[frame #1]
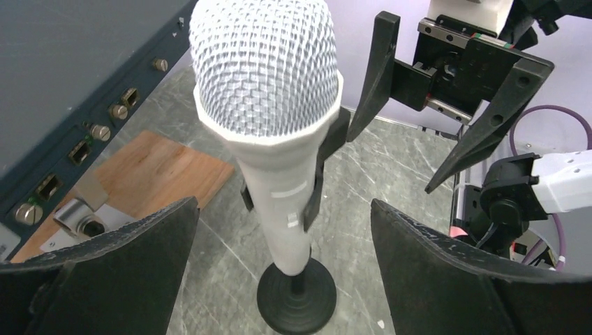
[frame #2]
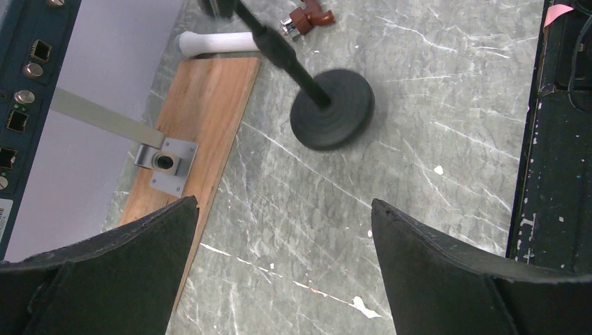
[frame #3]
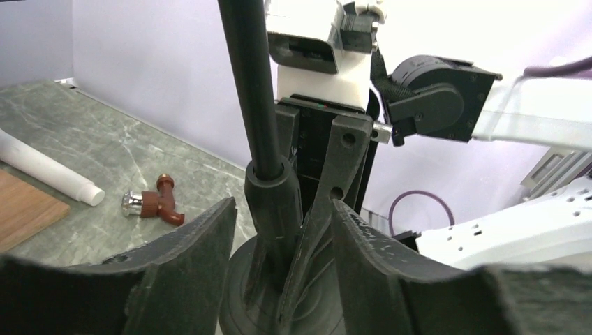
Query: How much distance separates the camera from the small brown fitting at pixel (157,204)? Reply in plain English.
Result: Looking through the camera, the small brown fitting at pixel (157,204) is about 43.6 cm away.
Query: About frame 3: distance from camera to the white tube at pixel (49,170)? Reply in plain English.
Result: The range from the camera to the white tube at pixel (49,170) is 41.1 cm.
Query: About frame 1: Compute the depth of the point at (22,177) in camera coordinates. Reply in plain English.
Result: The image puts the point at (22,177) at a depth of 16.3 cm.
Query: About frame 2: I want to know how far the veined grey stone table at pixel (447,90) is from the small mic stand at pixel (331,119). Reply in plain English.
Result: The vector from the veined grey stone table at pixel (447,90) to the small mic stand at pixel (331,119) has a length of 14.1 cm.
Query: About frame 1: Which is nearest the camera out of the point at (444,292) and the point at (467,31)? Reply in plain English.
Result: Between the point at (444,292) and the point at (467,31), the lens is nearest to the point at (444,292).
